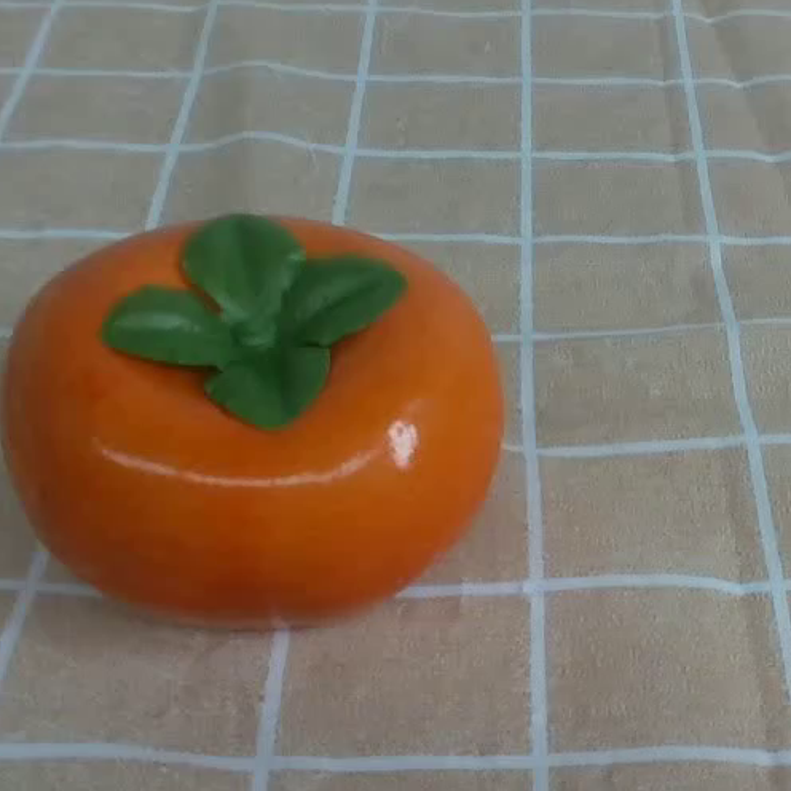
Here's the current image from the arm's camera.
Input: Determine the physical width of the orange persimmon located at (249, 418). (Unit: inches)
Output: About 3.4 inches.
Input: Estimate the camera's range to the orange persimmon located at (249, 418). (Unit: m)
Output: About 0.241 metres.
